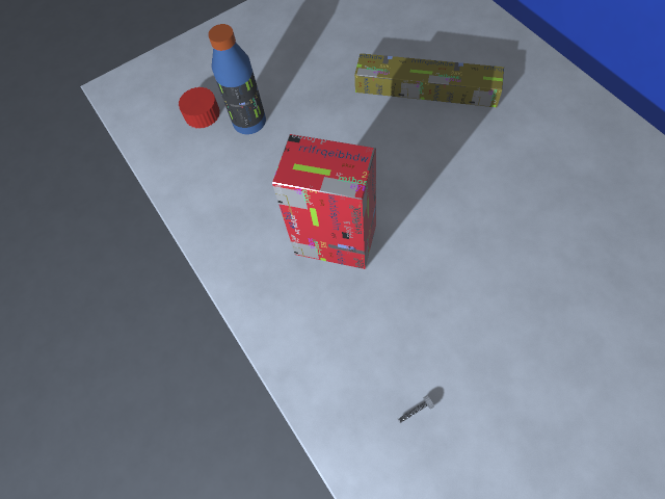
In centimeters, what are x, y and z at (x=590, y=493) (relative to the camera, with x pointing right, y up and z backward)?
(25.8, -24.3, -52.3)

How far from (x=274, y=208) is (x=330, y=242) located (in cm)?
12.8

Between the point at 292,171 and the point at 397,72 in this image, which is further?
the point at 397,72

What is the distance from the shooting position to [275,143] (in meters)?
0.743

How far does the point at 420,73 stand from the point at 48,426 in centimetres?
136.5

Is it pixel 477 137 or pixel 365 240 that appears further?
pixel 477 137

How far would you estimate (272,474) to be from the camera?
134.7 centimetres

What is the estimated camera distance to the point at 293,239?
623 mm

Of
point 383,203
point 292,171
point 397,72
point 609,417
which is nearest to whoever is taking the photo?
point 292,171

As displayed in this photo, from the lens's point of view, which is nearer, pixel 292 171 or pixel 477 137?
pixel 292 171

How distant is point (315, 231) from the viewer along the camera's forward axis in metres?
0.587

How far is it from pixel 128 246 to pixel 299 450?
836 mm

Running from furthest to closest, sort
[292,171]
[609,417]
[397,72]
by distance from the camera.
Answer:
[397,72] → [609,417] → [292,171]

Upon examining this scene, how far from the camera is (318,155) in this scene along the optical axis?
52.5cm

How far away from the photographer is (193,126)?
764 millimetres

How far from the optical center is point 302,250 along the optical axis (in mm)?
643

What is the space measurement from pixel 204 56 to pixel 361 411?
0.593 metres

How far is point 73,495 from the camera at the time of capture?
1.361 metres

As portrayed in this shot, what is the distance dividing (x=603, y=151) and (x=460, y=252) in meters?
0.247

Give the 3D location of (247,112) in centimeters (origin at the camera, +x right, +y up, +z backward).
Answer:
(-11.5, 18.6, -71.5)

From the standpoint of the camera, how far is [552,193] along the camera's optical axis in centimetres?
67.5

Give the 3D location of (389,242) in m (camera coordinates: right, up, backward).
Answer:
(0.072, 0.009, -0.662)

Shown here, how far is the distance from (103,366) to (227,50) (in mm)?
1175
